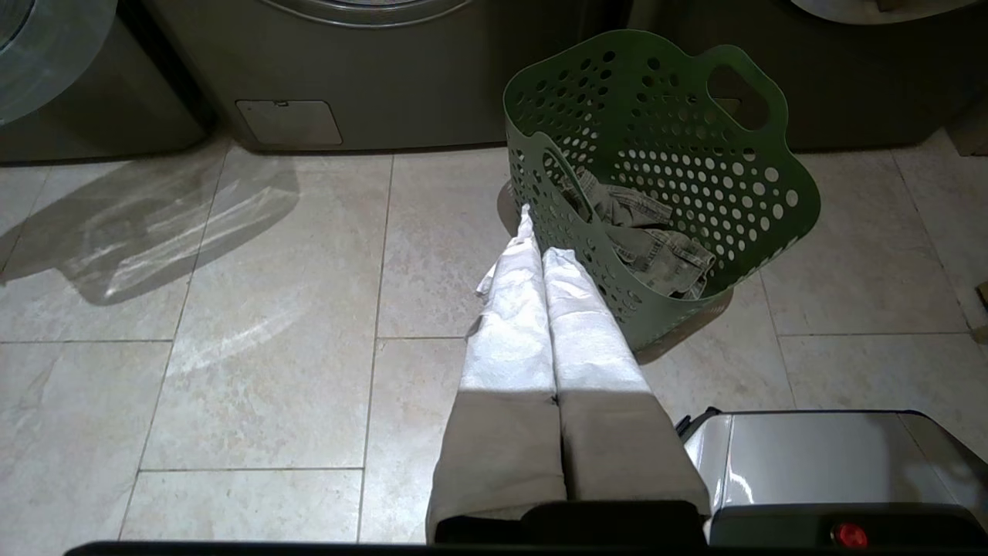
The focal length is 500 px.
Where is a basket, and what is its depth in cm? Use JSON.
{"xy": [612, 110], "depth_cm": 80.4}
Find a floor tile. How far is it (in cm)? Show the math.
Location: (190, 504)
Edges: (130, 503), (358, 506)
Size in the image = √((358 - 130)² + (506 - 503)²) = 228 px
True size ≈ 32.7 cm
Depth = focal length × true size / size in the image = 500 × 32.7 / 228 = 71.7 cm
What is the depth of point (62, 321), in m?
0.828
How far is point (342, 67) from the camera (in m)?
0.787
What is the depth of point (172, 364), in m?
0.796
